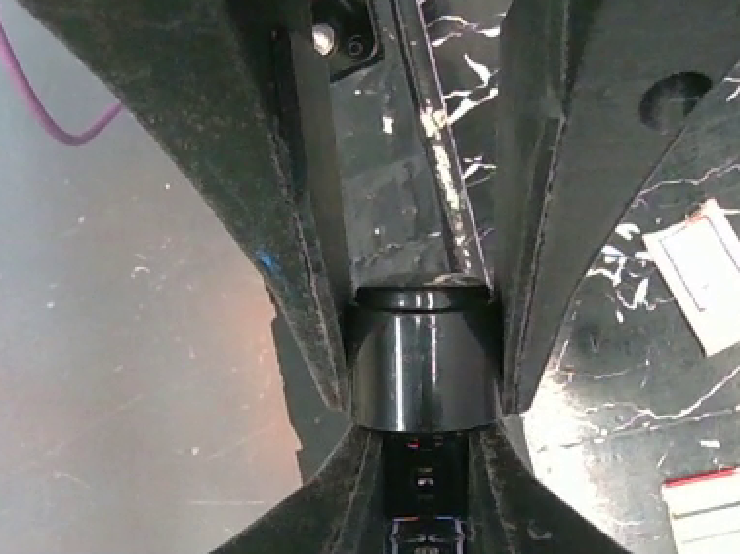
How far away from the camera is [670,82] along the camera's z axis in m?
0.085

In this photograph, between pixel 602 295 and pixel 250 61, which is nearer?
pixel 250 61

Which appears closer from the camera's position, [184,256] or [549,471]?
[549,471]

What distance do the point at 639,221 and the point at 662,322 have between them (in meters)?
0.054

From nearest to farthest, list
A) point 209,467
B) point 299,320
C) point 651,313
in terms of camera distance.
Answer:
point 299,320, point 651,313, point 209,467

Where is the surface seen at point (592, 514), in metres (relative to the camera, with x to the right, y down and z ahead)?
(0.115, 0.123, 0.381)

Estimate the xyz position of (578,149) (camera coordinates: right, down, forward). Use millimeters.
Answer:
(26, -16, 93)

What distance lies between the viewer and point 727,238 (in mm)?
361

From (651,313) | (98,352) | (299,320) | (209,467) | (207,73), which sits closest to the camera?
(207,73)

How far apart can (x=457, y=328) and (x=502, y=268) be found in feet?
0.042

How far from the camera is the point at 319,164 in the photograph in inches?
4.64

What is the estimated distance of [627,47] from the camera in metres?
0.078

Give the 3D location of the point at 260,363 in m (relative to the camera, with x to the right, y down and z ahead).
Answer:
(-0.067, 0.054, 0.477)

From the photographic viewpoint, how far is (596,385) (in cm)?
38.9

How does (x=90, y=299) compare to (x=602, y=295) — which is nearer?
(x=602, y=295)

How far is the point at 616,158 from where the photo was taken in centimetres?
9.5

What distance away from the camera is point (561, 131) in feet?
0.299

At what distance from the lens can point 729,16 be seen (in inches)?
2.85

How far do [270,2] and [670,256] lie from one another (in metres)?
0.318

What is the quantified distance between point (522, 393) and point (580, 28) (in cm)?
7.7

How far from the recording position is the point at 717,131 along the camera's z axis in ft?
1.246

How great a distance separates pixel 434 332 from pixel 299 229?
0.096 ft

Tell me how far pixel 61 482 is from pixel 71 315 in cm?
11.6
